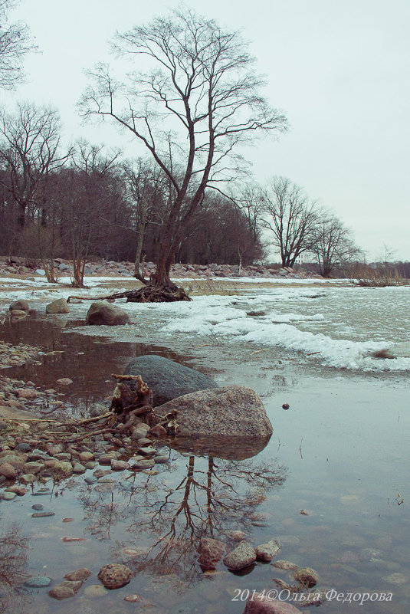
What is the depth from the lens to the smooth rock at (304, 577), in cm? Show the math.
Opposite edges: (293, 576), (318, 576)
Actual size across the view ≈ 9.5 cm
Size in the image = 318 - 293 = 25 px
Focal length ≈ 460 px
Distance = focal length · actual size / size in the image = 460 · 9.5 / 25 = 174.8 cm
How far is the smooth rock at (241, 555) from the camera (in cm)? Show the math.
Opposite edges: (228, 570), (253, 547)
Actual size across the view ≈ 13.9 cm
Size in the image = √((253 - 228)² + (570 - 547)²) = 34 px
Distance = focal length · actual size / size in the image = 460 · 13.9 / 34 = 188.1 cm
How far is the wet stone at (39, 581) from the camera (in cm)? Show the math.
Opposite edges: (24, 581), (51, 581)
Actual size across the view ≈ 10.2 cm
Size in the image = 51 - 24 = 27 px
Distance = focal length · actual size / size in the image = 460 · 10.2 / 27 = 173.8 cm
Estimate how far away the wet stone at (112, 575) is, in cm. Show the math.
Opposite edges: (97, 576), (132, 576)
Actual size across the view ≈ 13.4 cm
Size in the image = 132 - 97 = 35 px
Distance = focal length · actual size / size in the image = 460 · 13.4 / 35 = 176.1 cm
